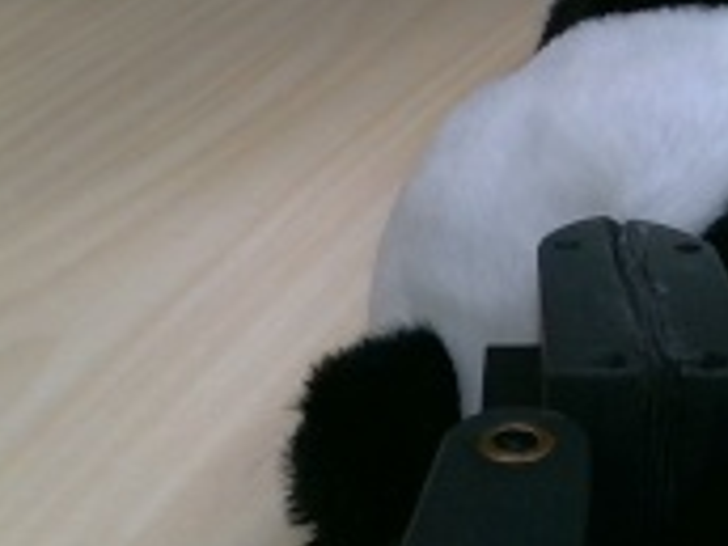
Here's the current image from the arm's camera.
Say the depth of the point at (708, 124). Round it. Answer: 13 cm
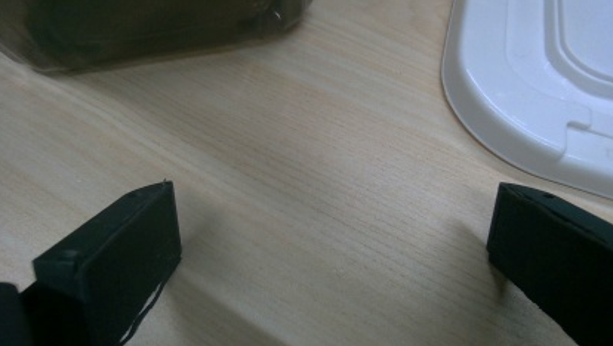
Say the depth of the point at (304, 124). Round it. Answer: 12 cm
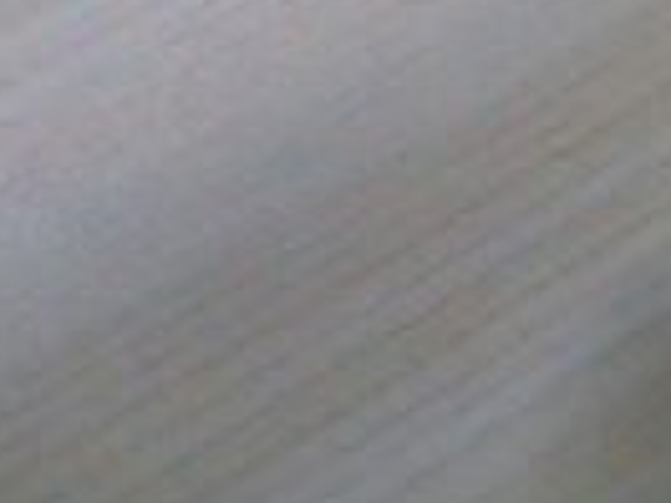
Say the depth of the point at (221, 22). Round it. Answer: 11 cm
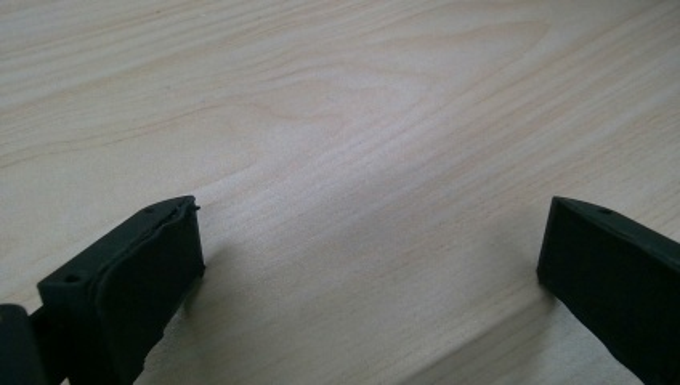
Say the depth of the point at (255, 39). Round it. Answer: 14 cm
